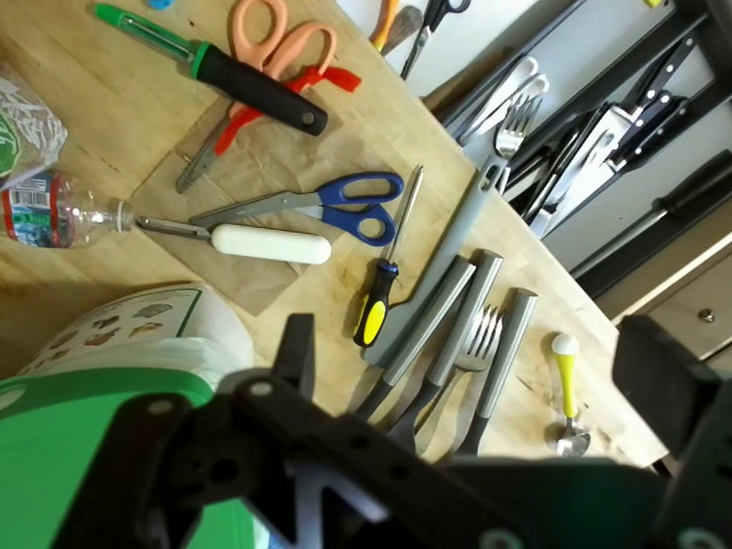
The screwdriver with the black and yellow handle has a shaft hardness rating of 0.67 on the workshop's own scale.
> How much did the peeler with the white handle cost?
I can't tell from the photo
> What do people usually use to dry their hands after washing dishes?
A towel
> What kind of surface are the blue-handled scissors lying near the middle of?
A light wooden tabletop with brown paper
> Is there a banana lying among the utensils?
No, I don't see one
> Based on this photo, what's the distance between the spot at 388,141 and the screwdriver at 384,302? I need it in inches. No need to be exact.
They're about 6 inches apart.
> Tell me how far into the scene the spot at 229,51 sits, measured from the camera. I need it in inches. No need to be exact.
Roughly 18 inches from the viewpoint.
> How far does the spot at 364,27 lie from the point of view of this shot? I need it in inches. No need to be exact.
The camera is 25 inches from the spot at 364,27.
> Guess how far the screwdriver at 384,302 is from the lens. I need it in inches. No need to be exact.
Estimated at 22 inches.
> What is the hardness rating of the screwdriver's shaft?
0.67 on the workshop's scale
